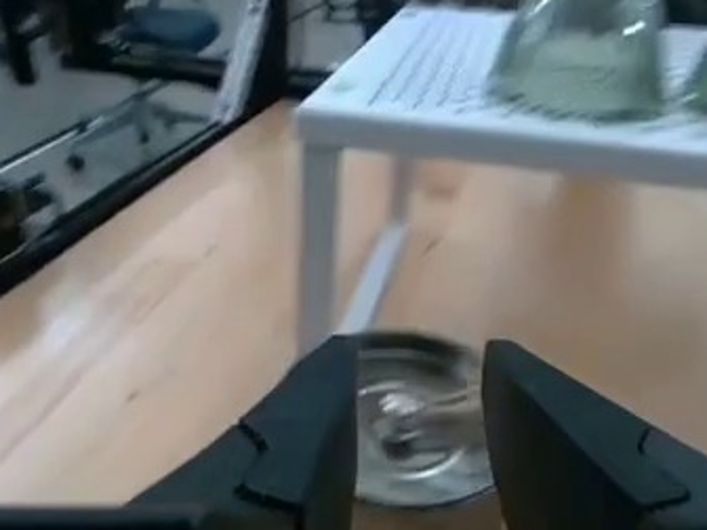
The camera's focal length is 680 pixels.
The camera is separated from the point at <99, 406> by 33 centimetres.
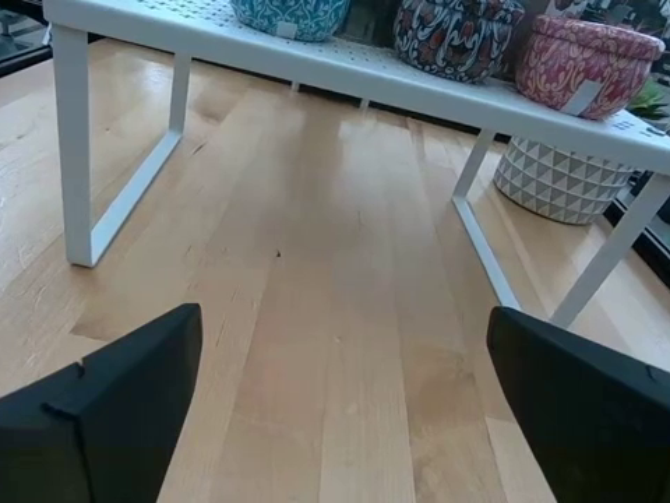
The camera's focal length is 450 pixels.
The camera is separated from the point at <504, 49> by 23 centimetres.
